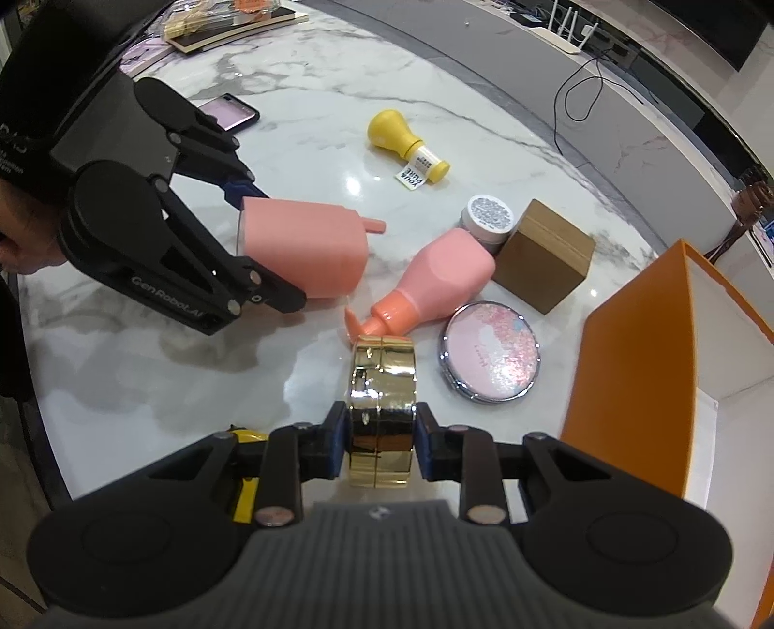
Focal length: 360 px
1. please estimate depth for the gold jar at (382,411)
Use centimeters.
12.3 cm.
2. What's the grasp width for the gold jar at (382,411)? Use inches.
0.9 in.
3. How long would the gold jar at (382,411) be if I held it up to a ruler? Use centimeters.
6.1 cm.
